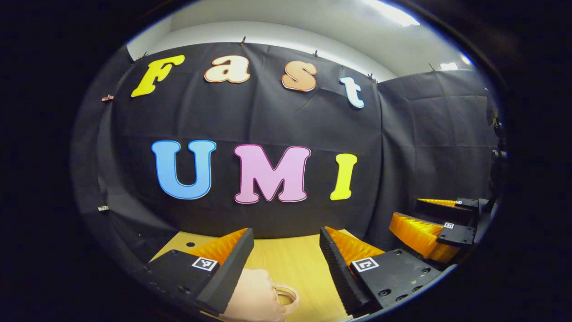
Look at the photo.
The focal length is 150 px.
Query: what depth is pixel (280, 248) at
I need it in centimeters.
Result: 70.9 centimeters
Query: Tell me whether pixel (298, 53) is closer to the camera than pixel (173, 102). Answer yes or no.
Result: no
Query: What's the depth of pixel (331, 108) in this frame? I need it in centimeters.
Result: 79.2 centimeters
